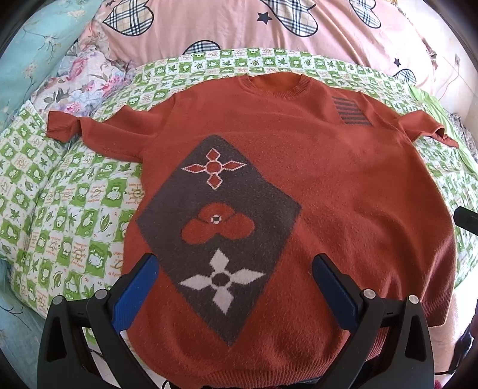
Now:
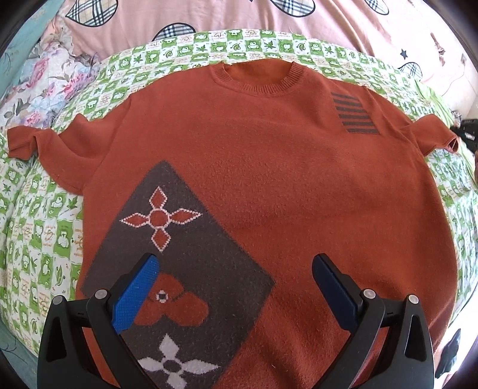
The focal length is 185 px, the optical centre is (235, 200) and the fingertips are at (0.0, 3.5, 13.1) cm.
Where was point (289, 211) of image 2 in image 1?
[306, 166]
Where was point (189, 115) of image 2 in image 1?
[227, 109]
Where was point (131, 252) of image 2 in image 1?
[189, 190]
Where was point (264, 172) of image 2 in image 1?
[287, 141]
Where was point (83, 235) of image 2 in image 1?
[142, 183]
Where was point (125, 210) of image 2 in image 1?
[186, 162]
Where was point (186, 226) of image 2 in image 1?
[235, 172]
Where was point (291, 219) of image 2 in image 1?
[308, 171]
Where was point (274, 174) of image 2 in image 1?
[294, 142]
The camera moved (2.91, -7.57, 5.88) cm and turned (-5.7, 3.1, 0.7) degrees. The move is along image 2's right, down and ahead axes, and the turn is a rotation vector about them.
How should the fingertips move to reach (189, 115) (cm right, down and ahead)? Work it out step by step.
In image 1: (227, 109)
Lens distortion: too large to triangulate
Depth by eye ≈ 21.5 cm
Right of the camera ≈ -5.9 cm
Down from the camera ≈ -11.0 cm
From the fingertips = (right, down, depth) − fingertips = (-5.9, -11.0, 21.5) − (0.0, 3.5, 13.1) = (-5.9, -14.5, 8.4) cm
Between the fingers? no
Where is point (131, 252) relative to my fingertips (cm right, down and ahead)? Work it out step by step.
In image 1: (189, 190)
Lens distortion: too large to triangulate
Depth by eye ≈ 13.6 cm
Right of the camera ≈ -8.9 cm
Down from the camera ≈ 4.5 cm
From the fingertips = (right, down, depth) − fingertips = (-8.9, 4.5, 13.6) − (0.0, 3.5, 13.1) = (-8.9, 1.0, 0.5) cm
Between the fingers? no
